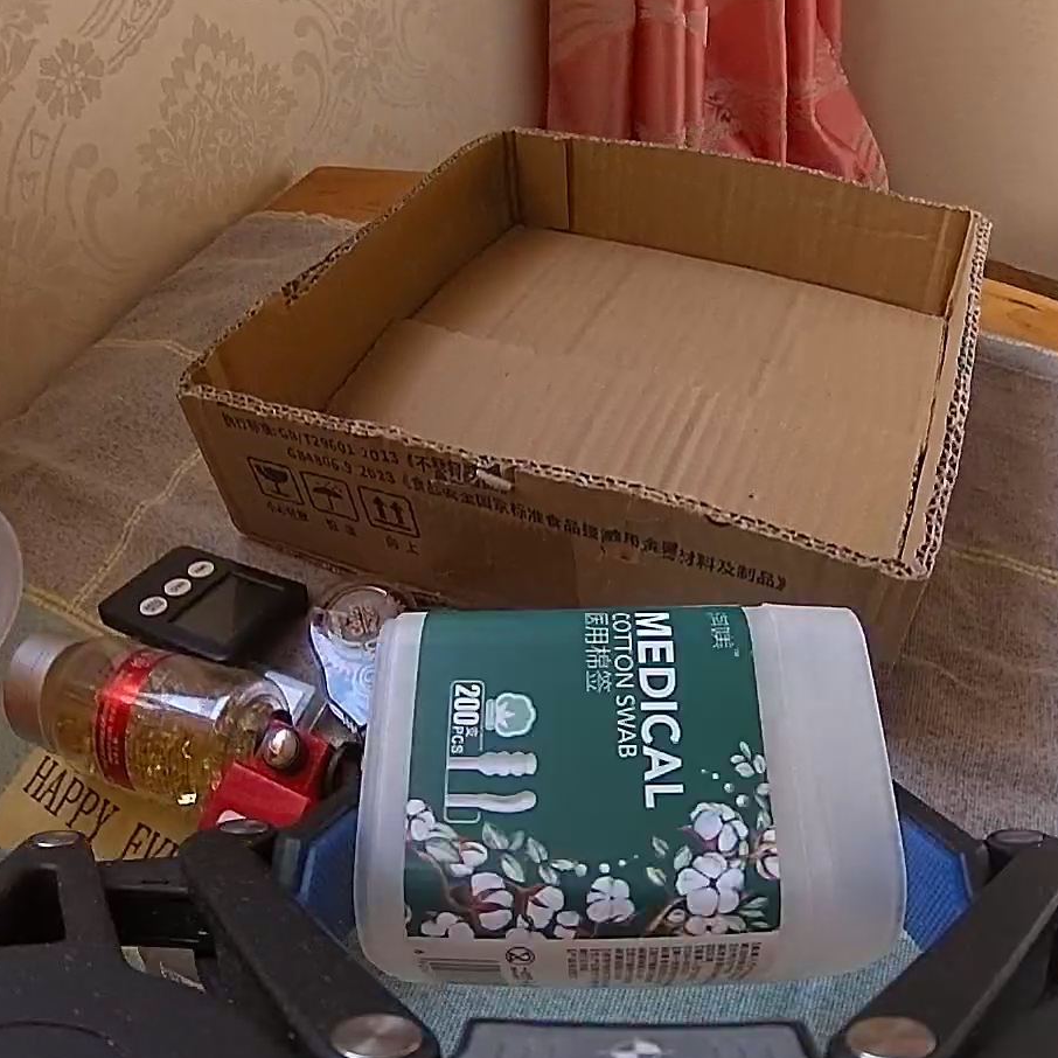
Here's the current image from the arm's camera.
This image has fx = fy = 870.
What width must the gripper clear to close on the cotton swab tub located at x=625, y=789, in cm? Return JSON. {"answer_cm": 7.2}
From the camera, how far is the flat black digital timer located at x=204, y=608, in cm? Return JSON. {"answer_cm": 28.6}
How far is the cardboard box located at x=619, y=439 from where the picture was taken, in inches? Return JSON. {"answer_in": 13.2}
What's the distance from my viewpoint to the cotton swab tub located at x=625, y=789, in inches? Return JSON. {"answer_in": 4.5}
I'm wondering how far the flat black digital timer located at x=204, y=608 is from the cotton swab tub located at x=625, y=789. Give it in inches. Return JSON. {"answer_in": 9.1}
